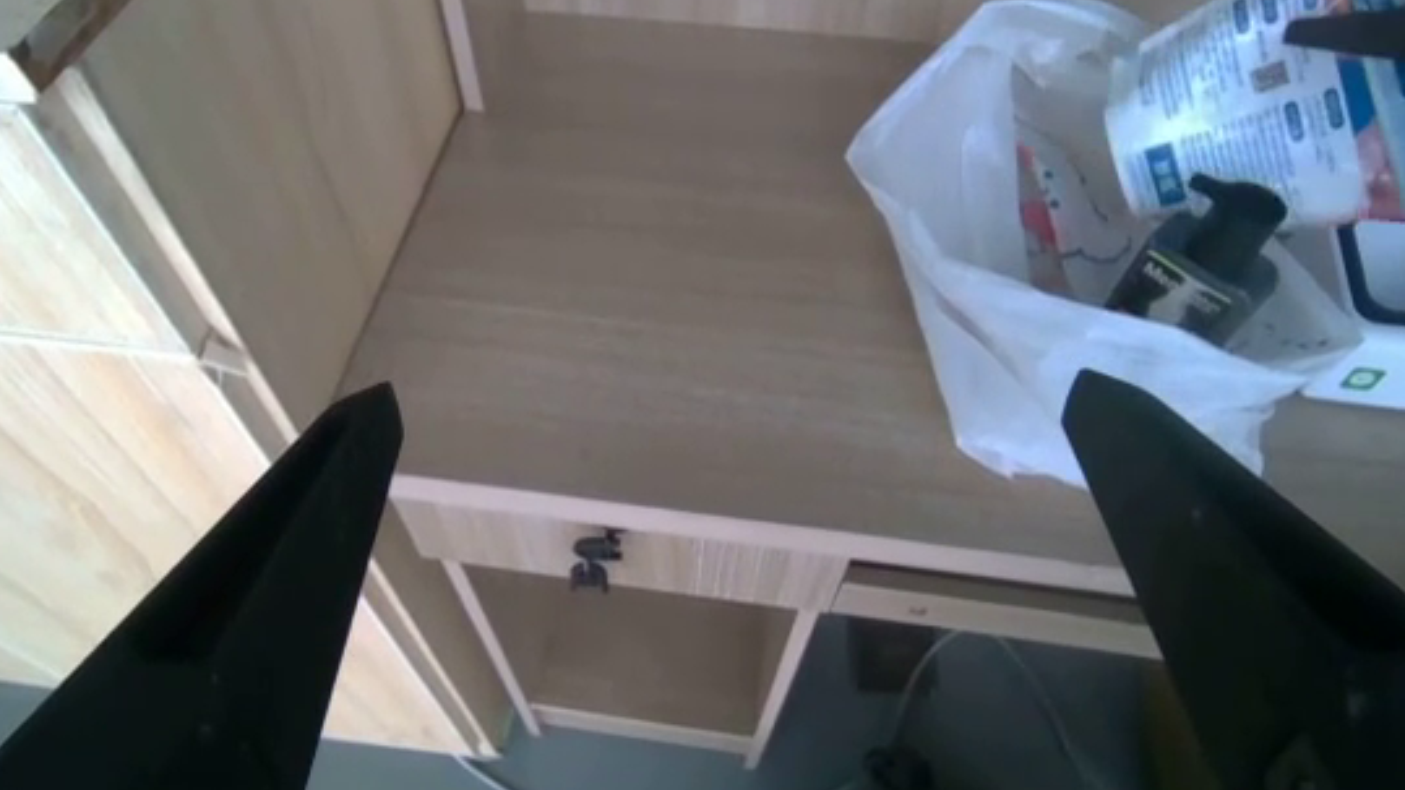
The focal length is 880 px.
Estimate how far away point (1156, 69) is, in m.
0.462
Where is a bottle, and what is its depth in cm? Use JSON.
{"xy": [1197, 285], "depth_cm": 43.8}
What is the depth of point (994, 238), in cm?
54.9
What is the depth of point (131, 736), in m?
0.078
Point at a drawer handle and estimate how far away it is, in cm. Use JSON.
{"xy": [600, 546], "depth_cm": 50.2}
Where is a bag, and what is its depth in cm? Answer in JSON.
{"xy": [1017, 74], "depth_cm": 57.4}
